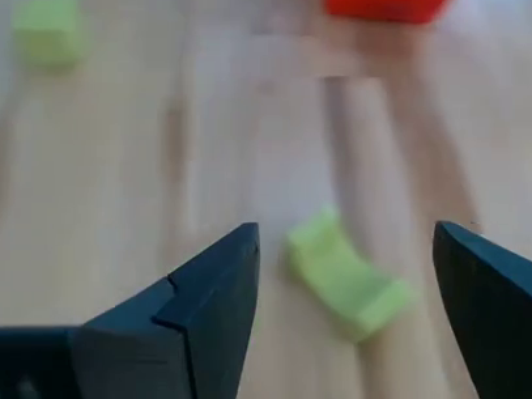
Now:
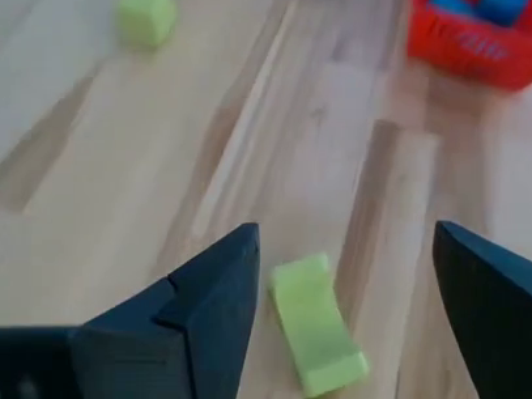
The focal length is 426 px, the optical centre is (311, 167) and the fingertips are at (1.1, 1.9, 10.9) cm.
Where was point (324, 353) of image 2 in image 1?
[362, 293]
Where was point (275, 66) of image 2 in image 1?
[204, 53]
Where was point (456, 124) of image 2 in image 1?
[390, 65]
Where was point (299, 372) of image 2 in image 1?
[346, 316]
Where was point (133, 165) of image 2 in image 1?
[96, 185]
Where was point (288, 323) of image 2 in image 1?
[316, 280]
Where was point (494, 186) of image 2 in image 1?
[442, 109]
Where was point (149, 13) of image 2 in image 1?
[57, 29]
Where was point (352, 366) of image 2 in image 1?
[394, 296]
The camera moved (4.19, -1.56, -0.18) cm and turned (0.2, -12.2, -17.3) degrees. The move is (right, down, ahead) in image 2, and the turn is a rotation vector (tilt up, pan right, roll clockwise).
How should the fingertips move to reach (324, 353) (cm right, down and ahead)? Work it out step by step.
Match in image 1: (362, 293)
Lens distortion: small
Corrected for the turn = (362, 293) rotated by (-0.2, 12.2, 17.3) degrees = (414, 323)
Disparity in x = 414 - 324 = 90 px
Pixels from centre = 414 - 311 = 103 px
Depth = (focal length · move right - pixels from centre · move ahead) / disparity = (426 · 4.19 - 103 · (-0.18)) / 90 = (1784.94 - (-18.54)) / 90 = 1803.48 / 90 = 20.0 cm
Right of the camera = (x - centre x) · depth / focal length = (324 - 311) · 20.0 / 426 = 0.6 cm
Down from the camera = (y - centre y) · depth / focal length = (353 - 167) · 20.0 / 426 = 8.7 cm
Offset = (right, down, depth) - fingertips = (0.6, 8.7, 20.0) - (1.1, 1.9, 10.9) = (-0.5, 6.8, 9.1) cm
If I closed now, would that point be between the fingertips? no
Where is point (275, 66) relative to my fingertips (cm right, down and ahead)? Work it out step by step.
Match in image 1: (204, 53)
Lens distortion: small
Corrected for the turn = (204, 53) rotated by (-0.2, 12.2, 17.3) degrees = (333, 44)
Disparity in x = 333 - 275 = 58 px
Pixels from centre = 333 - 311 = 22 px
Depth = (focal length · move right - pixels from centre · move ahead) / disparity = (426 · 4.19 - 22 · (-0.18)) / 58 = (1784.94 - (-3.96)) / 58 = 1788.9 / 58 = 30.8 cm
Right of the camera = (x - centre x) · depth / focal length = (275 - 311) · 30.8 / 426 = -2.6 cm
Down from the camera = (y - centre y) · depth / focal length = (66 - 167) · 30.8 / 426 = -7.3 cm
Offset = (right, down, depth) - fingertips = (-2.6, -7.3, 30.8) - (1.1, 1.9, 10.9) = (-3.7, -9.2, 19.9) cm
If I closed now, would that point be between the fingertips? no
